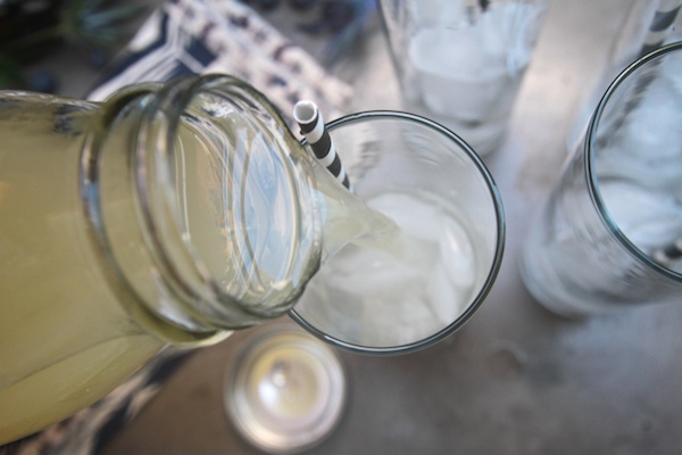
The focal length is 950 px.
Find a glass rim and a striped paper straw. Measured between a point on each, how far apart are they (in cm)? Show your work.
Glass rim: pixel (493, 263), depth ~ 27.5 cm
Striped paper straw: pixel (319, 139), depth ~ 26.2 cm
Offset in the image plane ~ 6.1 cm
Depth offset = 27.5 - 26.2 = 1.3 cm
Distance = sqrt(offset in the image plane**2 + depth offset**2) = sqrt(6.1**2 + 1.3**2) = 6.2 cm
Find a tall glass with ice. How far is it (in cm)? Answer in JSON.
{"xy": [418, 243], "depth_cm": 32.1}
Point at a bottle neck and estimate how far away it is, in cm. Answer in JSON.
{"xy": [200, 206], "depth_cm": 26.1}
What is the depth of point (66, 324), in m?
0.236
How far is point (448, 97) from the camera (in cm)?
33.1
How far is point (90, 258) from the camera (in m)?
0.234
